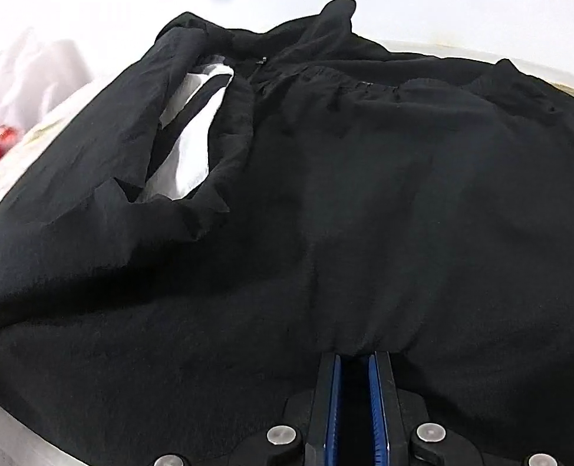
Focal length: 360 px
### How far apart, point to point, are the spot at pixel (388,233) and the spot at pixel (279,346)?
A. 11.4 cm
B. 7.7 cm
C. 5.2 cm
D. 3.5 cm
B. 7.7 cm

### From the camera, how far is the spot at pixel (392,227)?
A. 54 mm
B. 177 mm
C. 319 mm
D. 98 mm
B. 177 mm

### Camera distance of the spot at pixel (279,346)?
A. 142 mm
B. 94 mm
A. 142 mm

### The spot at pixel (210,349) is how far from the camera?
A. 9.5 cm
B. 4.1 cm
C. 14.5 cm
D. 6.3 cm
C. 14.5 cm

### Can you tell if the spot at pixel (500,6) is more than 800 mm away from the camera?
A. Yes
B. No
B. No

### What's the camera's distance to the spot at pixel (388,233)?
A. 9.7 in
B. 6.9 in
B. 6.9 in

